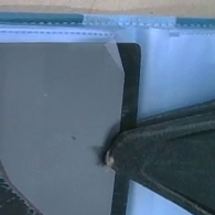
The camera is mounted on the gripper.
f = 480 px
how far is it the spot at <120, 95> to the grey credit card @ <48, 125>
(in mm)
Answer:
30 millimetres
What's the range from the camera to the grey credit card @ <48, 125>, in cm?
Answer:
16.5 centimetres.
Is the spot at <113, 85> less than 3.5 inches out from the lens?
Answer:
no
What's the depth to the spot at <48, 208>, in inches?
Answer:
Roughly 6.9 inches from the viewpoint.
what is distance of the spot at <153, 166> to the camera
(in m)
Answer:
I'd estimate 0.167 metres.
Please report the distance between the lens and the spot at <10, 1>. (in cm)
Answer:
The camera is 15.2 centimetres from the spot at <10, 1>.
